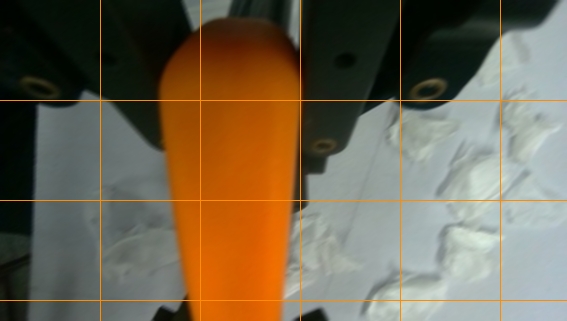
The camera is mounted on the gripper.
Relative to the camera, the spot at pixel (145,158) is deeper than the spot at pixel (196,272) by ninety-seven millimetres.
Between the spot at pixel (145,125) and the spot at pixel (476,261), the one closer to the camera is the spot at pixel (145,125).
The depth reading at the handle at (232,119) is sixty-two millimetres.
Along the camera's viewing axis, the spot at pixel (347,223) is two hundred four millimetres out.
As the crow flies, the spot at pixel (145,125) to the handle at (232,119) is thirty-one millimetres.
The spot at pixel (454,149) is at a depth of one hundred ninety-seven millimetres.
